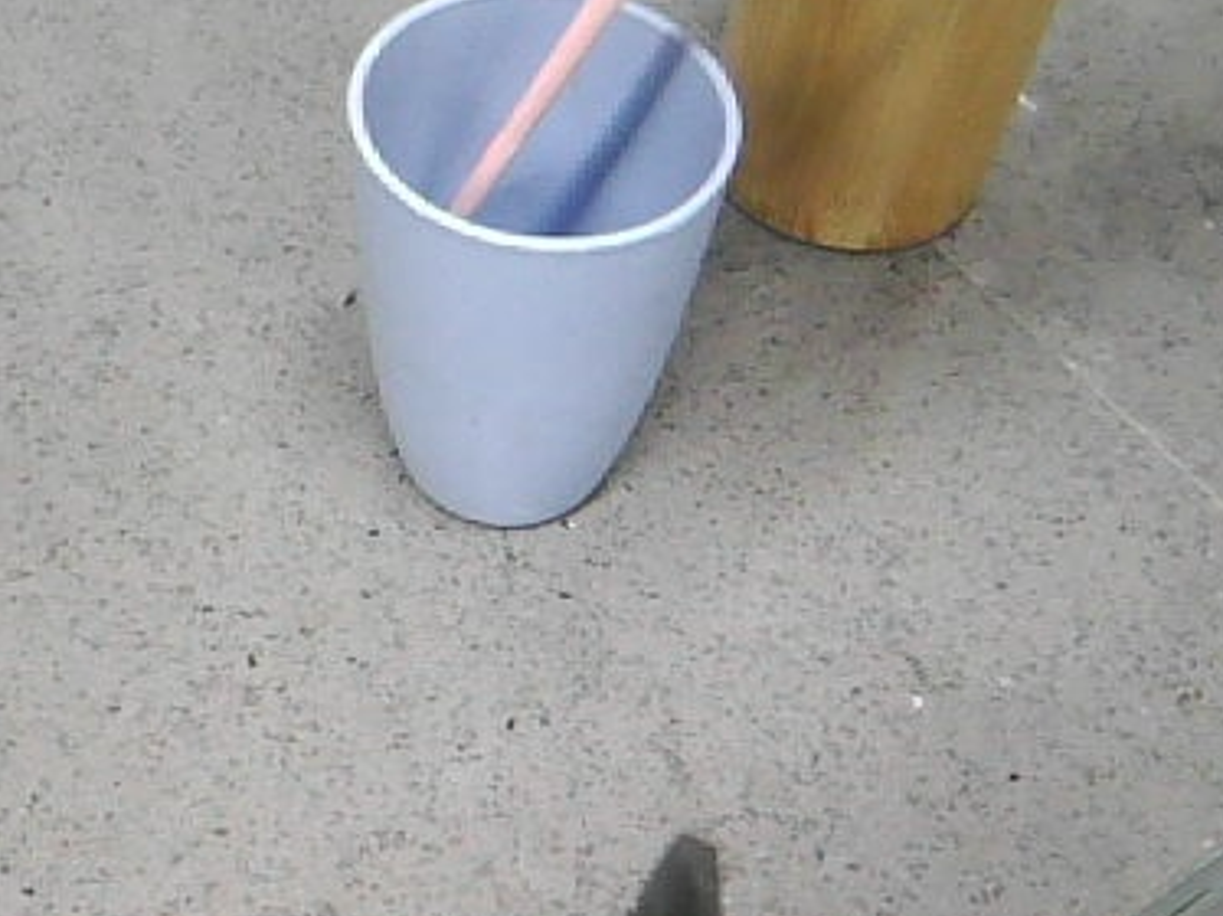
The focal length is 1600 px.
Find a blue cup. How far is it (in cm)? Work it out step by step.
Location: (541, 256)
Endpoints: (361, 267), (710, 237)
Apparent size = √((710 − 361)² + (267 − 237)²) = 350 px
True size ≈ 7.2 cm
Depth = focal length × true size ÷ apparent size = 1600 × 7.2 ÷ 350 = 32.9 cm
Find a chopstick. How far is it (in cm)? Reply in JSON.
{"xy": [531, 112], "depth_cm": 33.9}
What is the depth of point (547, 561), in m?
0.392
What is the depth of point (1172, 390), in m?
0.433
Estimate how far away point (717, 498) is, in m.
0.405
